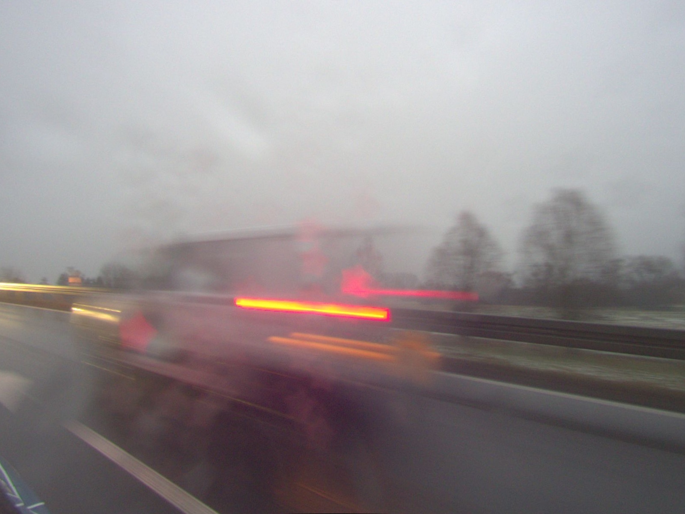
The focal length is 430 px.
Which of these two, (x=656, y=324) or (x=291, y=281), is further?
(x=656, y=324)

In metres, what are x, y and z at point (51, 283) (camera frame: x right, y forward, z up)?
(-9.66, 14.11, -0.85)

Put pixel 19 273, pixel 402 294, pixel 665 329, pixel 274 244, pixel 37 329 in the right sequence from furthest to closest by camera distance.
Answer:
1. pixel 19 273
2. pixel 37 329
3. pixel 665 329
4. pixel 274 244
5. pixel 402 294

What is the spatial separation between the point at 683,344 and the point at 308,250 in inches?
155

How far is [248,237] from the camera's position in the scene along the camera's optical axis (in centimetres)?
385

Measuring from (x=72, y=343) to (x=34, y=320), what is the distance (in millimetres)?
2805

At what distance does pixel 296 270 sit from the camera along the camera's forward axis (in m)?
3.29

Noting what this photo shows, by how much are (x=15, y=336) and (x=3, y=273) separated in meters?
44.1

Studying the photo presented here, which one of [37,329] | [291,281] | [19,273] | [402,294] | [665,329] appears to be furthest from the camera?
[19,273]

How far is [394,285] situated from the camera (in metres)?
2.79

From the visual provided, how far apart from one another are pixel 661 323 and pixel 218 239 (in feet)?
14.9

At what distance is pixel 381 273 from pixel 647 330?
11.2 feet

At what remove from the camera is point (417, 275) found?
2706 millimetres

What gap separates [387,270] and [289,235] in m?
1.07

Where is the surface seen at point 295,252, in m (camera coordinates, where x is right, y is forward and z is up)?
(-0.38, 3.43, 0.04)

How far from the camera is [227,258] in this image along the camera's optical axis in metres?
3.92

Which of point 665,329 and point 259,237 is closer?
point 259,237

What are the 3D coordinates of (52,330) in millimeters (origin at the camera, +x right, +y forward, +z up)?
(-6745, 9904, -1651)

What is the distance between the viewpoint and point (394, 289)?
9.15 feet

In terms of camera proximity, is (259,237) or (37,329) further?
(37,329)

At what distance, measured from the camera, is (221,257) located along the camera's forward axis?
4.13 m

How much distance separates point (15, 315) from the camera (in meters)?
13.0

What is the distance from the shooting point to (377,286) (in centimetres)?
285
